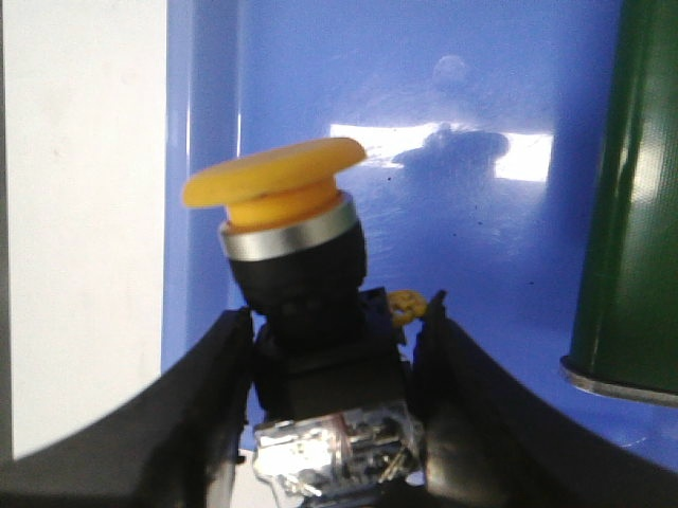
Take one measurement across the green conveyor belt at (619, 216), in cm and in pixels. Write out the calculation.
Actual span ≈ 13.0 cm
Endpoints: (619, 23), (619, 397)
Span in pixels = 397 - 23 = 374 px
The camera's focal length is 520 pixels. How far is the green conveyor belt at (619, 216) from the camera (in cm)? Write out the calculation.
Depth = focal length × actual span / span in pixels = 520 × 13.0 / 374 = 18.1 cm
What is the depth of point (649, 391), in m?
0.18
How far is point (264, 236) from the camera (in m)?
0.10
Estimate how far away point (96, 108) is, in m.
0.31
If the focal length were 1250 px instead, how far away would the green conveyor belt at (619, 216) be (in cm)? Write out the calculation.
Depth = focal length × actual span / span in pixels = 1250 × 13.0 / 374 = 43.4 cm
